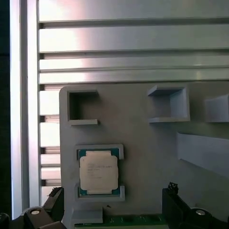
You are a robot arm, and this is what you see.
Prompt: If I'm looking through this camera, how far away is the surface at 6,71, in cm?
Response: Approx. 105.4 cm.

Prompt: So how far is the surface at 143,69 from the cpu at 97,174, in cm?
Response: Approx. 13.9 cm.

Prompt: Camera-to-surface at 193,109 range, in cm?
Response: Approx. 23.7 cm.

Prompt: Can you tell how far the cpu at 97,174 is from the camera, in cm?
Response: Approx. 21.1 cm.

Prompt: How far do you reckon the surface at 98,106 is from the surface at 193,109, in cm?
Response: Approx. 11.6 cm.

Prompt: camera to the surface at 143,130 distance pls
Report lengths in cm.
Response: Approx. 23.2 cm.

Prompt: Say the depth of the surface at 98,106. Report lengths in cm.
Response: Approx. 23.1 cm.

